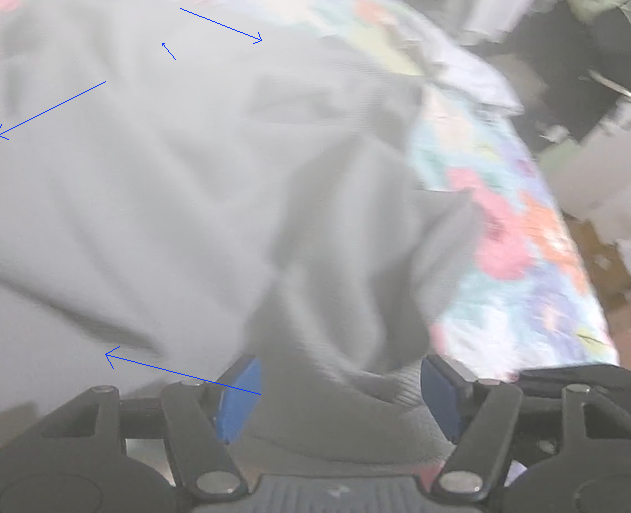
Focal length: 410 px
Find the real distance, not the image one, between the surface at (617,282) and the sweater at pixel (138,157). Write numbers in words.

three hundred forty-one centimetres

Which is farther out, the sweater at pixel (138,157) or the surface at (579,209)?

the surface at (579,209)

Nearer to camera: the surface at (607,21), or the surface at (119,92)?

the surface at (119,92)

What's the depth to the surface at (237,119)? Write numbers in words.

twenty-four centimetres

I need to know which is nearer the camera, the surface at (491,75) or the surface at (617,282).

the surface at (491,75)

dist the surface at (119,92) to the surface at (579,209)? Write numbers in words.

three hundred sixty-one centimetres

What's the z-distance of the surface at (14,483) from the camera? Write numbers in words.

five centimetres

